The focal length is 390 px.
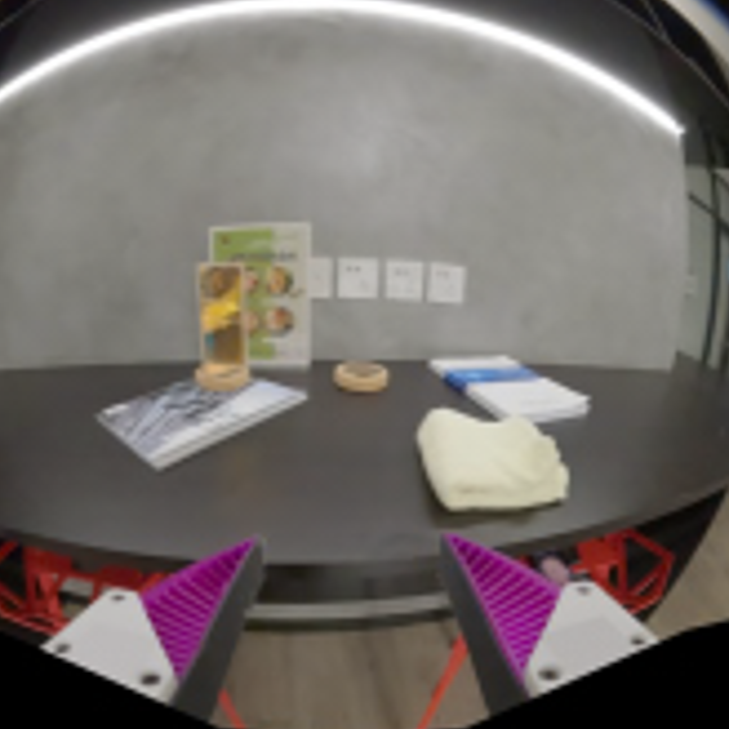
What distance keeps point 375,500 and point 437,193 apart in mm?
699

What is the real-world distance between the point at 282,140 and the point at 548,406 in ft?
2.532

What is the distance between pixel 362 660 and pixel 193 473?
1.170m

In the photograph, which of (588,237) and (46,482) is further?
(588,237)

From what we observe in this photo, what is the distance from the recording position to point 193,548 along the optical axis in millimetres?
319

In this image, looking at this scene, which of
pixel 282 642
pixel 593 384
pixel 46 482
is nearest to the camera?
pixel 46 482

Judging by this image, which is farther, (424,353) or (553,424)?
(424,353)

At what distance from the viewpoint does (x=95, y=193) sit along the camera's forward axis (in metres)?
0.698

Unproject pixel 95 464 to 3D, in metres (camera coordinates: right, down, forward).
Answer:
(-0.368, 0.132, 0.427)

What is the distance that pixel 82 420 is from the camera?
0.544 m

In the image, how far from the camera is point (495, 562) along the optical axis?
11.6 cm

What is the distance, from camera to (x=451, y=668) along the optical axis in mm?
698

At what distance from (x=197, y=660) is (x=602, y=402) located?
0.882m

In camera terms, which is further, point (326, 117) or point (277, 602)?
point (277, 602)

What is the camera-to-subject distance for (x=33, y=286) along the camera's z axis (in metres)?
0.727

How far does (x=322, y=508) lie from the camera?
1.316ft

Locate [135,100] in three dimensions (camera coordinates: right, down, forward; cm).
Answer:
(-53.5, -65.9, 64.0)

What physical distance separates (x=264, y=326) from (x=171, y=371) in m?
0.240

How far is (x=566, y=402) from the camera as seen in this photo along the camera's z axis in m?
0.672

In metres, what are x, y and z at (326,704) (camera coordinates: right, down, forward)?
(-0.107, 1.128, 0.911)

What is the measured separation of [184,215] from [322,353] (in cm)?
45.5

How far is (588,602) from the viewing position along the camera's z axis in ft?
0.254

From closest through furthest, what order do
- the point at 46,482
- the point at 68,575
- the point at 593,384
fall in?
1. the point at 46,482
2. the point at 68,575
3. the point at 593,384
